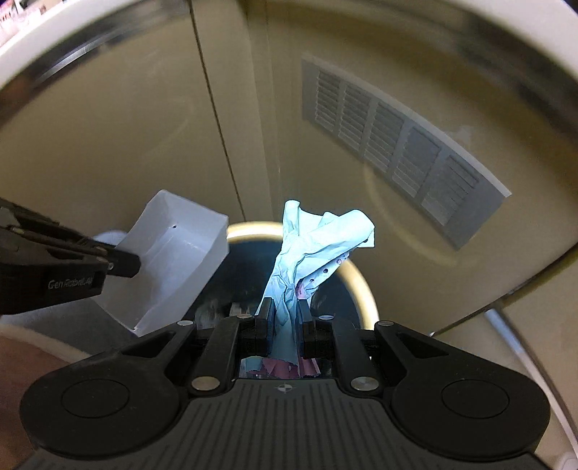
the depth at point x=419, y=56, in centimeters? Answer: 13.5cm from the camera.
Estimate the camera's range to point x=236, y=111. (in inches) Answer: That's 14.1in.
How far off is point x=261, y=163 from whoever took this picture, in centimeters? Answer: Roughly 47.7cm.
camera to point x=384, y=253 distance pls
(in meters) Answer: That's 0.328m.
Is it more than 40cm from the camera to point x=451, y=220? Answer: Nope.
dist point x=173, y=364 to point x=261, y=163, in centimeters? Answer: Around 44.9cm.
